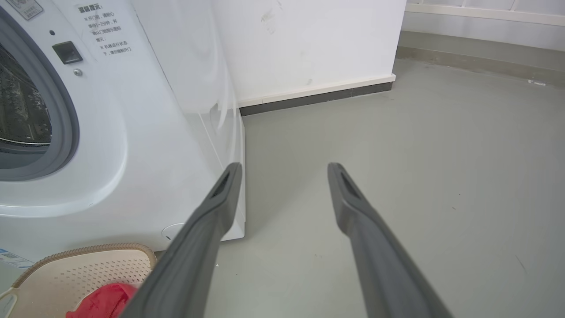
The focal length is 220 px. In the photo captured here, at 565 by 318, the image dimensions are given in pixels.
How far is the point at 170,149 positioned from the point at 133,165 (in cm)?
6.9

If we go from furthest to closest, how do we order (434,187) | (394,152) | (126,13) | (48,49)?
(394,152)
(434,187)
(48,49)
(126,13)

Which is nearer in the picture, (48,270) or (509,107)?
(48,270)

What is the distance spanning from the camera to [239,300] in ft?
1.52

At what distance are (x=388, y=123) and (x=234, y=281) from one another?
74.3cm

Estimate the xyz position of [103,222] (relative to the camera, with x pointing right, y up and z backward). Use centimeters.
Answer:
(-34.7, -13.1, -41.5)

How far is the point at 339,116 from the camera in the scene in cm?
89.6

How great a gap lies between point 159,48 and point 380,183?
62.1 cm

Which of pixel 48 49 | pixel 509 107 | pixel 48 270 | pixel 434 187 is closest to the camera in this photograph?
pixel 48 49

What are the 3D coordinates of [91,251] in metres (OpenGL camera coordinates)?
(-0.379, -0.191, -0.419)

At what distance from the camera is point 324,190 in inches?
25.43

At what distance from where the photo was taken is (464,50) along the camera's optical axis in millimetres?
1073

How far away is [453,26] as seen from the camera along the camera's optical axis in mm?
1204

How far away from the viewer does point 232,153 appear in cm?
55.7

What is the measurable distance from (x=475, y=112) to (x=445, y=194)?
1.519ft

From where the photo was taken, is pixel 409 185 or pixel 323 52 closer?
pixel 409 185

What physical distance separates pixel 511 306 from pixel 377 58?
84.6 cm

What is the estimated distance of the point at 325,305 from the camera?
17.24 inches

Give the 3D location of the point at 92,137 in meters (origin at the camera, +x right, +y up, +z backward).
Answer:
(-0.274, 0.028, -0.310)

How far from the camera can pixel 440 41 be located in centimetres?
119.1

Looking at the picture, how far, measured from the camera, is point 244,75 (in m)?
0.86

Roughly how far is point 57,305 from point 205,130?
509mm

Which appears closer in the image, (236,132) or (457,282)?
(457,282)
